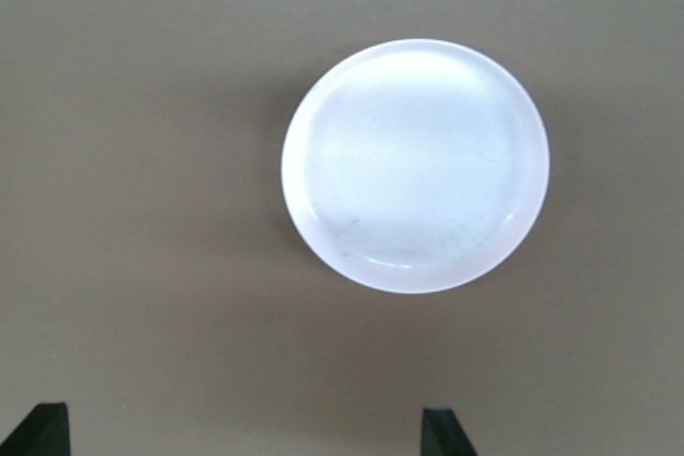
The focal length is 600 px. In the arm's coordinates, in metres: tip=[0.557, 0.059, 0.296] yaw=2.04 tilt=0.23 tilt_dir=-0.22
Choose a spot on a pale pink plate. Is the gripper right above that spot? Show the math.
Pale pink plate: pixel (418, 163)
Spot straight below the gripper: (329, 171)
Error right in the picture ~ 0.063 m
Error up in the picture ~ 0.007 m
Picture right, in the arm's axes = (cos(yaw), sin(yaw)) = (cos(2.04), sin(2.04)) = (-0.452, 0.892)
Picture up, in the arm's axes = (-sin(yaw), cos(yaw)) = (-0.892, -0.452)
Move = error right * picture right + error up * picture up = 0.063 * (-0.452, 0.892) + 0.007 * (-0.892, -0.452) = (-0.035, 0.053) m
New position = tip + move = (0.557, 0.059) + (-0.035, 0.053) = (0.522, 0.112) m
Length of the move = sqrt((-0.035)**2 + 0.053**2) = 0.064 m
Lined up (within 0.02 m)? 0.064 >= 0.02, so no
